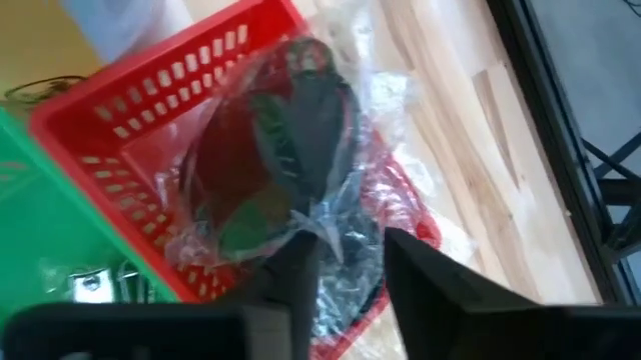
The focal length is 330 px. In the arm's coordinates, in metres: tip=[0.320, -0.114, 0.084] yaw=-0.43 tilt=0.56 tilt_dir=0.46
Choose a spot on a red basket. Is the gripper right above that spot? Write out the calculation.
Red basket: pixel (131, 110)
Spot straight below the gripper: (280, 220)
Error right in the image ~ -0.077 m
Error up in the image ~ 0.052 m
Image right, in the arm's axes = (cos(yaw), sin(yaw)) = (cos(-0.43), sin(-0.43)) = (0.909, -0.417)
Image up, in the arm's axes = (-sin(yaw), cos(yaw)) = (0.417, 0.909)
Move = error right * image right + error up * image up = -0.077 * (0.909, -0.417) + 0.052 * (0.417, 0.909) = (-0.048, 0.079) m
Goal = tip + move = (0.320, -0.114) + (-0.048, 0.079) = (0.272, -0.035) m
Length of the move = sqrt((-0.048)**2 + 0.079**2) = 0.092 m
Lined up (within 0.02 m)? 0.092 >= 0.02, so no
